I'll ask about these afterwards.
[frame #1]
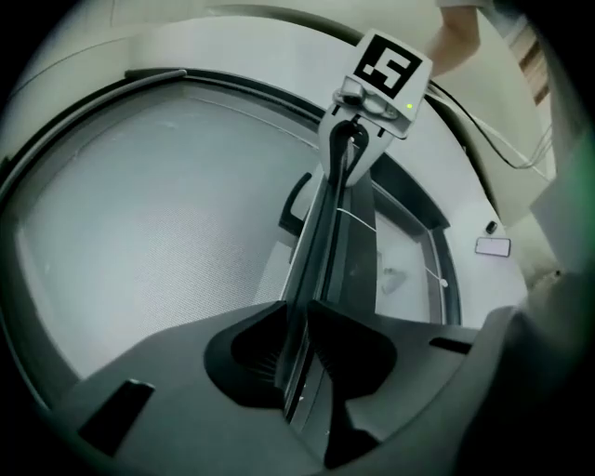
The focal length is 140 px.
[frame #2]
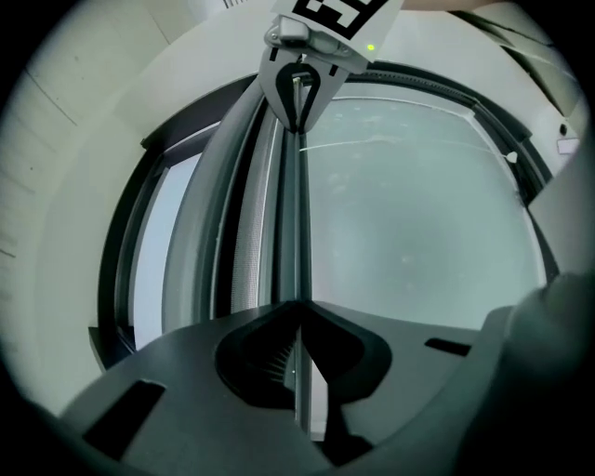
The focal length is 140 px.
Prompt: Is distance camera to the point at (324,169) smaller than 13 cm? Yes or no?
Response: No.

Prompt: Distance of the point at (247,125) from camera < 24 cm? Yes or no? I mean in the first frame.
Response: No.

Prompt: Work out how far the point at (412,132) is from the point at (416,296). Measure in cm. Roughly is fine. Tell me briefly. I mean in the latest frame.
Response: Close to 36 cm.

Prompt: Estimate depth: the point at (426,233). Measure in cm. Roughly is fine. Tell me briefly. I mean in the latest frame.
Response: It's roughly 17 cm from the lens.

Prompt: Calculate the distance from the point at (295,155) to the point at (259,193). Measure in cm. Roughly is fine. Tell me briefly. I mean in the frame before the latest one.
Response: About 20 cm.

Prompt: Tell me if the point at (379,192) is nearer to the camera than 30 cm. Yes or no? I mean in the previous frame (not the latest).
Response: No.

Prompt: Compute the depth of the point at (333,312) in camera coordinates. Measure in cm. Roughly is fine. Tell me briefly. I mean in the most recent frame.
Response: Roughly 8 cm from the viewpoint.

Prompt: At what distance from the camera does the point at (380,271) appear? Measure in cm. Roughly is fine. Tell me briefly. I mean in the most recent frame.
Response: I'd say 17 cm.

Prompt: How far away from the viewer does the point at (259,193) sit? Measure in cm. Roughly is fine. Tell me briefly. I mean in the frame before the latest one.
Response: 27 cm, roughly.

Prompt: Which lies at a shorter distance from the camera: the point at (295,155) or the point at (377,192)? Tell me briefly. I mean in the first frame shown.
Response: The point at (295,155) is the nearer one.

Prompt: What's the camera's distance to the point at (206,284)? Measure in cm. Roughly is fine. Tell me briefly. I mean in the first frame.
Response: Estimated at 17 cm.

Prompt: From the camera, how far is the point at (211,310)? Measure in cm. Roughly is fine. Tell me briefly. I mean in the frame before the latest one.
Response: 16 cm.

